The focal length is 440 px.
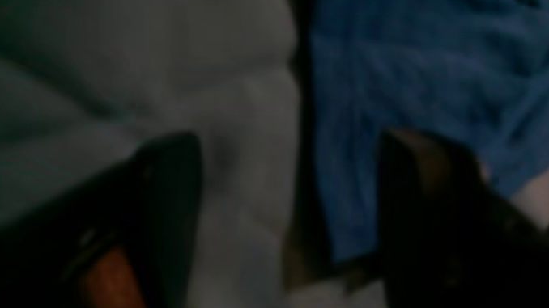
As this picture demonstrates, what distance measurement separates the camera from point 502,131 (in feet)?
0.702

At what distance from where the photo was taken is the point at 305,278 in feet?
0.470

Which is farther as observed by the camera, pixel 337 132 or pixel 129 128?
pixel 337 132

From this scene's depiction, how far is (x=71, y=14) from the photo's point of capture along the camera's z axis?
0.092 metres

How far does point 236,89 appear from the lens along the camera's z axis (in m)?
0.121

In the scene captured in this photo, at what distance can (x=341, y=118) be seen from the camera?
0.477 ft

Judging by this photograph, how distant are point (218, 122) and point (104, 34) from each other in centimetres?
3.4

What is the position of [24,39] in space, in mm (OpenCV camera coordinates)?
(-47, -21, 88)

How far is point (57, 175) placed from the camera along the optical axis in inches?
3.66

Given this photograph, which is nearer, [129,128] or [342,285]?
[129,128]

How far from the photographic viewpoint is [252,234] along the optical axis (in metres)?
0.129

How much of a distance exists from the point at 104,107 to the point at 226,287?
0.191 feet

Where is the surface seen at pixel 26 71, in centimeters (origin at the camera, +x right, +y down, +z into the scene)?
(-4.7, -1.5, 8.9)

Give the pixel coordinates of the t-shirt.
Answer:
[421,65]

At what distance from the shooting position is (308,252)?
143mm

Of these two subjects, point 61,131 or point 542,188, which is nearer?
point 61,131

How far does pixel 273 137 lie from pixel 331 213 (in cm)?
3.5

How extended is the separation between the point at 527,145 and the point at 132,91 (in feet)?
0.705
